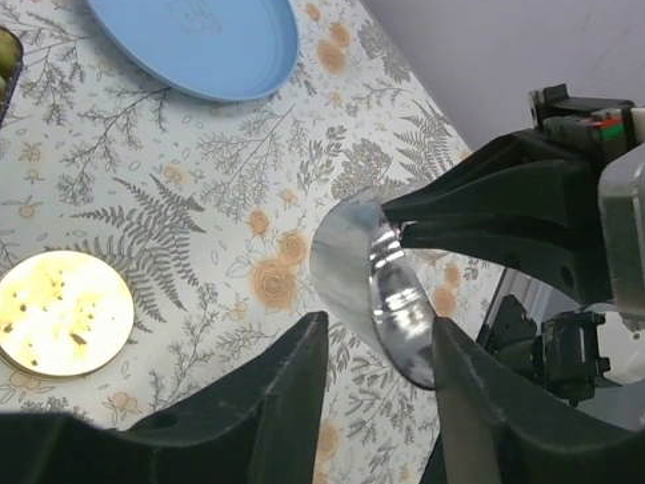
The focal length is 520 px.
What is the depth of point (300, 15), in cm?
56.5
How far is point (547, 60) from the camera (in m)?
0.643
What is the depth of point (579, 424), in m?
0.074
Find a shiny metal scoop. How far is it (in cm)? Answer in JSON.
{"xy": [364, 279], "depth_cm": 19.0}
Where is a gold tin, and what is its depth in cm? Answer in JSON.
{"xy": [60, 312], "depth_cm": 33.1}
